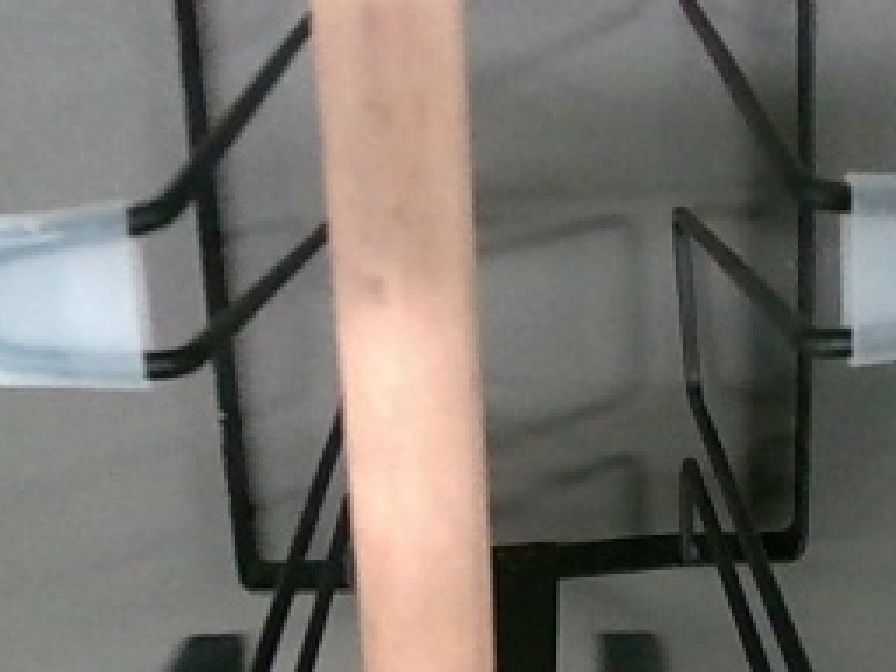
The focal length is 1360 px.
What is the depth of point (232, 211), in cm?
30.5
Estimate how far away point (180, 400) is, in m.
0.317
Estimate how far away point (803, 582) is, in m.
0.326
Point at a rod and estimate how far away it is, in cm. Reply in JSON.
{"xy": [397, 103], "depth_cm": 11.8}
